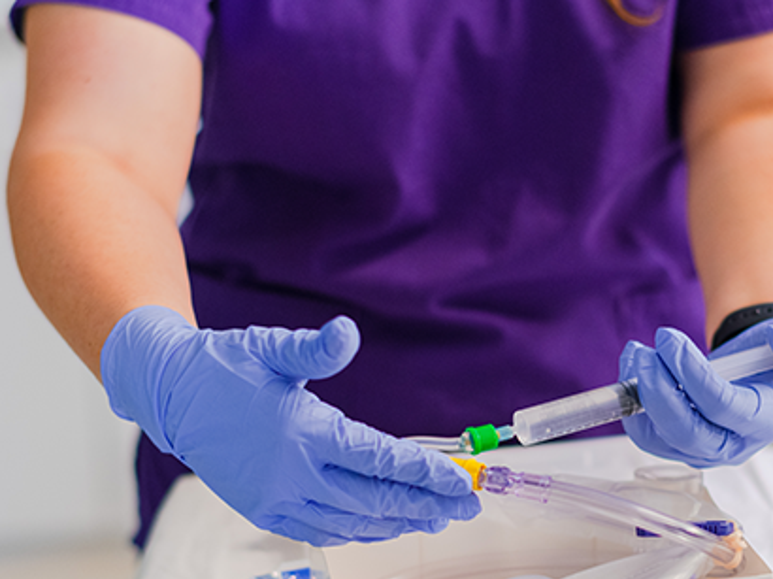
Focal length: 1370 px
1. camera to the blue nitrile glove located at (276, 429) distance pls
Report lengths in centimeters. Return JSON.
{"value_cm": 66.1}
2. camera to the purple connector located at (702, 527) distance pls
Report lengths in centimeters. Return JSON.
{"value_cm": 69.6}
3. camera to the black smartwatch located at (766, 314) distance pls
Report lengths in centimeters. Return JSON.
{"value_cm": 81.9}
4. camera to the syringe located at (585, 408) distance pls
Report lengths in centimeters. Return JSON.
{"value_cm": 71.4}
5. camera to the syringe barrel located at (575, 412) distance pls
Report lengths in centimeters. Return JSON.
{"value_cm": 71.2}
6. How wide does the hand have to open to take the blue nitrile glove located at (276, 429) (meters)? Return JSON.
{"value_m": 0.105}
